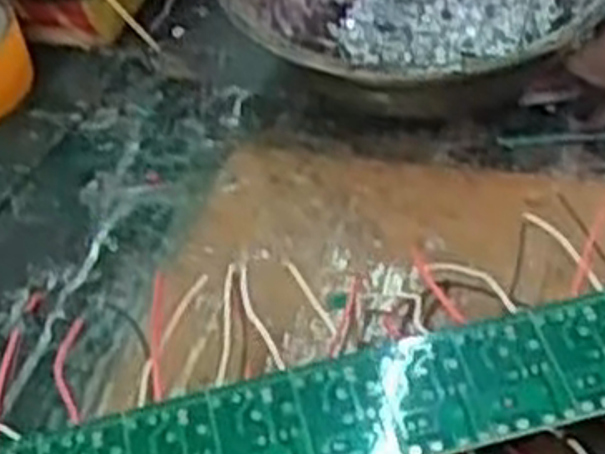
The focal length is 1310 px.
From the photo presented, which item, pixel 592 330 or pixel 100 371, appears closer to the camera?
pixel 592 330

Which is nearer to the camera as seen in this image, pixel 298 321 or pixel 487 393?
pixel 487 393

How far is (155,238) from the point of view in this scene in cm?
38.8

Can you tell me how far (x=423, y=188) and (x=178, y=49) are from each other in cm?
11.9

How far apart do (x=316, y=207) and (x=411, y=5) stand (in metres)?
0.090

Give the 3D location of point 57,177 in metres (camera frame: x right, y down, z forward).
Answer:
(-0.077, -0.016, 0.417)

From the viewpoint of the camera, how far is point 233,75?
1.440ft

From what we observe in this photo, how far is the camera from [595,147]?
1.281ft

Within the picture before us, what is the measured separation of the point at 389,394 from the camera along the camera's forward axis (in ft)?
1.009

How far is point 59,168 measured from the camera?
0.420m

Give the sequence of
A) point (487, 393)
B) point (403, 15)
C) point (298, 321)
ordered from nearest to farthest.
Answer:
1. point (487, 393)
2. point (298, 321)
3. point (403, 15)

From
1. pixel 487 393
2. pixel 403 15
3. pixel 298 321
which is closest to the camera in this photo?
pixel 487 393

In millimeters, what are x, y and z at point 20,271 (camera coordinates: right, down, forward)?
(-82, 13, 390)

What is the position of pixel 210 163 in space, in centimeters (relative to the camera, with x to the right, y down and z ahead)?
(-2.8, -2.0, 40.9)

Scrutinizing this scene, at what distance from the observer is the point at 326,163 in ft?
1.303

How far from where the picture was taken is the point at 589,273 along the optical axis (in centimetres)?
33.5

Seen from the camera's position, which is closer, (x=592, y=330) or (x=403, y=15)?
(x=592, y=330)

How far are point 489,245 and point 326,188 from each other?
55 millimetres

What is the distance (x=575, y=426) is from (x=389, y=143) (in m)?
0.128

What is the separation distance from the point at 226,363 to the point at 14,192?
0.390ft

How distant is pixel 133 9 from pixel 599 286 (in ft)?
0.672

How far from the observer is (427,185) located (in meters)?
0.385

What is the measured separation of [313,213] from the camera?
1.253 ft
